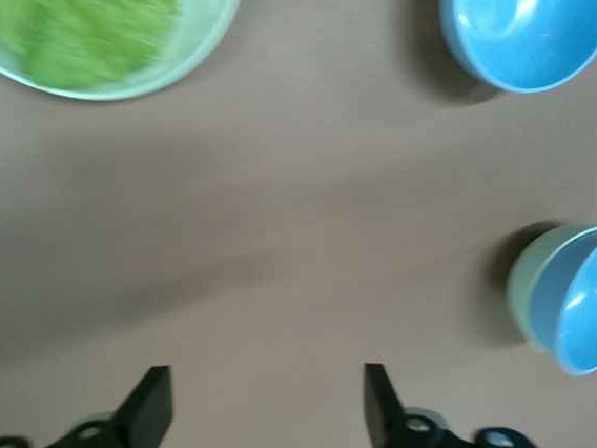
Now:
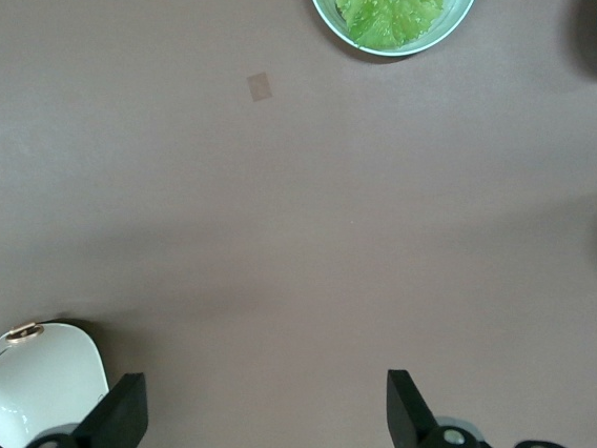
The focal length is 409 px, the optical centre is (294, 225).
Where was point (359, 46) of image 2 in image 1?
[46, 88]
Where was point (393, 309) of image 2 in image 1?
[208, 434]
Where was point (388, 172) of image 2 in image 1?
[160, 266]
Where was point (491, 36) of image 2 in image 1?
[288, 45]
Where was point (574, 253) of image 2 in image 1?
[438, 328]
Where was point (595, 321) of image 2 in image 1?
[467, 395]
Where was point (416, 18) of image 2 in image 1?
[134, 33]
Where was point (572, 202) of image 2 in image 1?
[430, 267]
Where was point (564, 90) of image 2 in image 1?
[407, 121]
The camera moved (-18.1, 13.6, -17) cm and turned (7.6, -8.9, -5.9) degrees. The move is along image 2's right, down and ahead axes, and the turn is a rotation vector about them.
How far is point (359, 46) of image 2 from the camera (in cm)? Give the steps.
In image 1: (46, 88)
Lens distortion: small
Corrected for the turn = (46, 88) rotated by (-7.6, 8.9, 5.9) degrees = (144, 135)
Parallax in x = 144 - 359 = -215 px
Pixels from centre = 144 - 294 = -150 px
Depth = (focal length * move right - pixels from centre * move ahead) / parallax = (409 * (-18.1) - (-150) * (-17)) / (-215) = (-7402.9 - 2550) / (-215) = -9952.9 / (-215) = 46.3 cm
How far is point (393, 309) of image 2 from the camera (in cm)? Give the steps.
In image 1: (208, 434)
Lens distortion: small
Corrected for the turn = (208, 434) rotated by (-7.6, 8.9, 5.9) degrees = (244, 494)
Parallax in y = 494 - 309 = 185 px
Pixels from centre = 494 - 225 = 269 px
Depth = (focal length * move down - pixels from centre * move ahead) / parallax = (409 * 13.6 - 269 * (-17)) / 185 = (5562.4 - (-4573)) / 185 = 10135.4 / 185 = 54.8 cm
